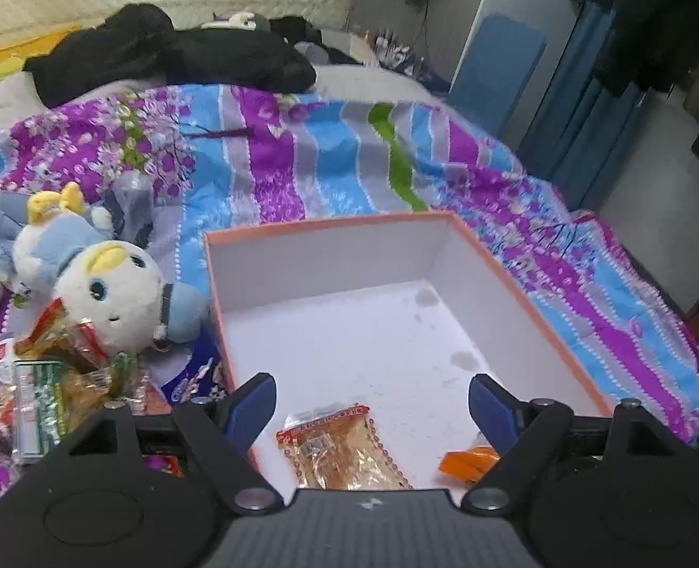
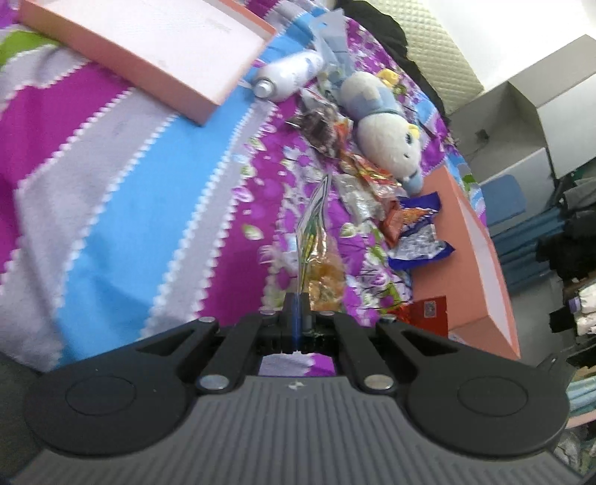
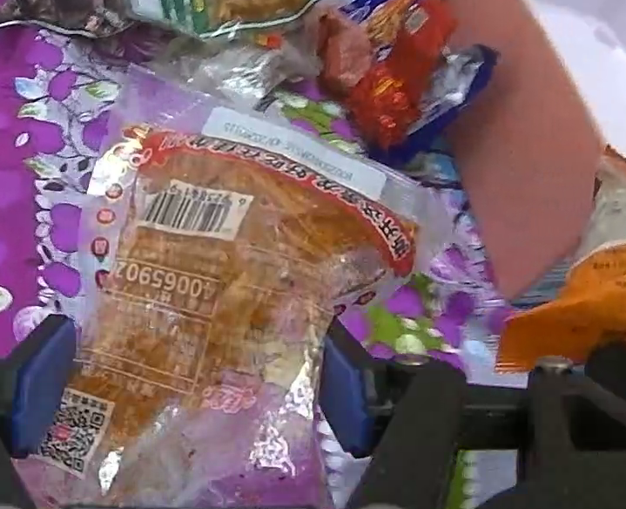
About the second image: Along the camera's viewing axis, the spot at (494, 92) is 159.8cm out.
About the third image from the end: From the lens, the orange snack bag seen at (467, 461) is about 32.8cm away.
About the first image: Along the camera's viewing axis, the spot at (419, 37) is 182.9cm out.
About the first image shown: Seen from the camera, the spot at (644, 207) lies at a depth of 177.5cm.
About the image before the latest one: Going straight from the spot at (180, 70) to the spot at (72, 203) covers 20.8cm.
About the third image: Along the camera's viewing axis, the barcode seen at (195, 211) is 15.8cm out.
